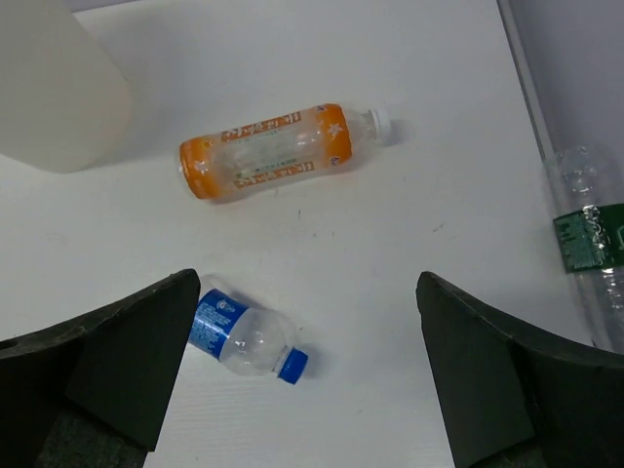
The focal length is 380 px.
> What's the distance to pixel (403, 443) from the camera position in cm? A rough figure will do. Leave out the unit.
36
> What's the distance to pixel (578, 191) from the camera position in cm? A rough figure will do. Leave out the unit.
38
> Say whether pixel (446, 406) sits closer to the lens than pixel (209, 191) does. Yes or no?
Yes
> Pixel (202, 184) — depth in cm? A rough figure will do. Leave out the unit.
38
